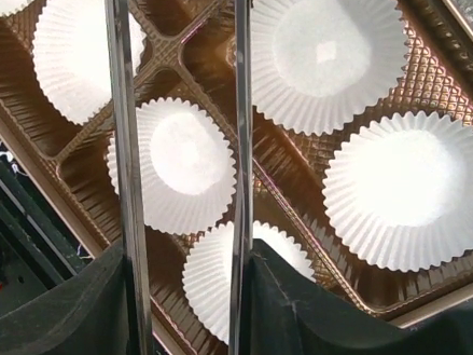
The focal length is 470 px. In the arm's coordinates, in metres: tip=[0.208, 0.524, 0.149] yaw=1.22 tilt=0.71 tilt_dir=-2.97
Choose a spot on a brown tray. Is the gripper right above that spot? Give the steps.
Brown tray: pixel (455, 83)
Going straight down, the gripper lands at: (261, 176)
Error right in the picture ~ 0.080 m
Error up in the picture ~ 0.046 m
Picture right, in the arm's axes = (cos(yaw), sin(yaw)) = (cos(1.22), sin(1.22)) = (0.344, 0.939)
Picture up, in the arm's axes = (-sin(yaw), cos(yaw)) = (-0.939, 0.344)
Move = error right * picture right + error up * picture up = 0.080 * (0.344, 0.939) + 0.046 * (-0.939, 0.344) = (-0.016, 0.091) m
Goal = tip + move = (0.208, 0.524) + (-0.016, 0.091) = (0.192, 0.615) m
Distance to move = sqrt((-0.016)**2 + 0.091**2) = 0.092 m
Lined up (within 0.02 m)? 0.092 >= 0.02, so no
